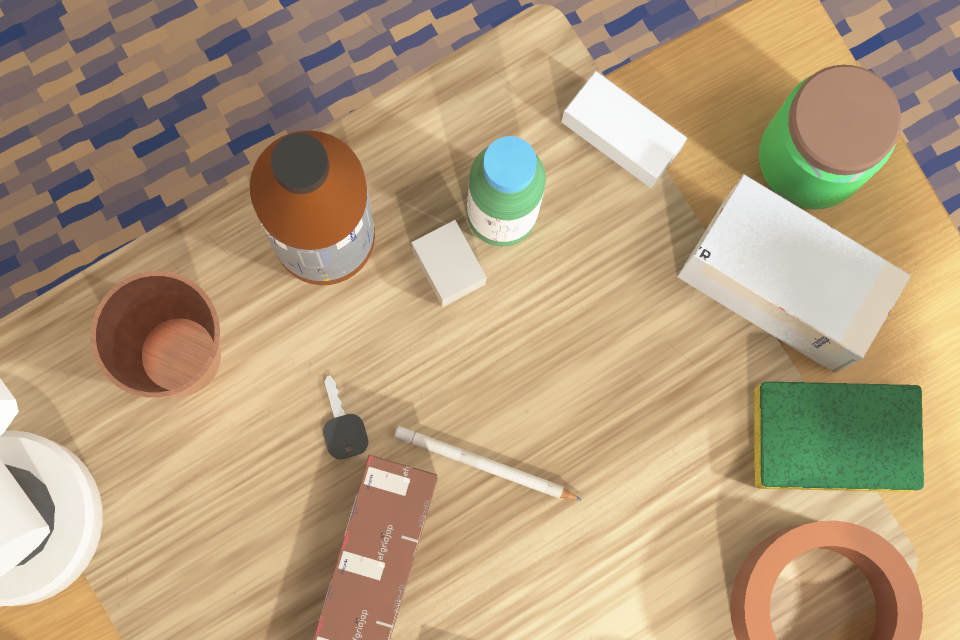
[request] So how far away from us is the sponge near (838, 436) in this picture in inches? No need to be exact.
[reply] 39 in
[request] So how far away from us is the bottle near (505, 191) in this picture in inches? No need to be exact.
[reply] 37 in
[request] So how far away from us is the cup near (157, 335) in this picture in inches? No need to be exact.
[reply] 40 in
